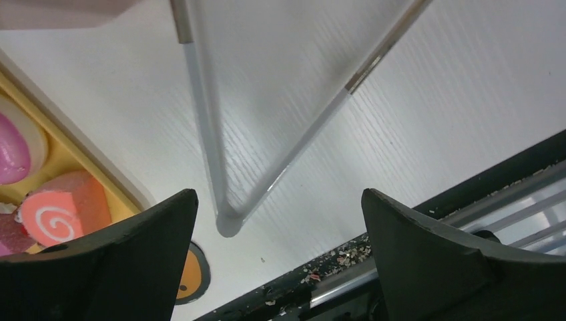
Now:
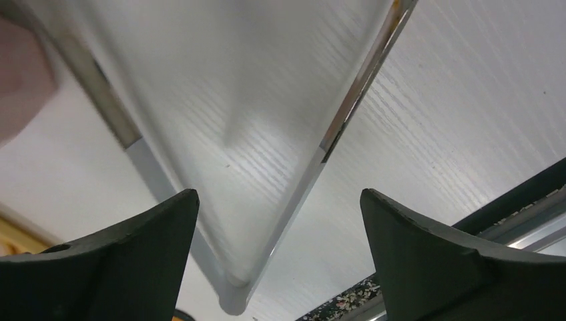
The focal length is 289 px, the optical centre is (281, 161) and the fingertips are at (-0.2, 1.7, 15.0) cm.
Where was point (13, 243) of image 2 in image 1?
[55, 138]
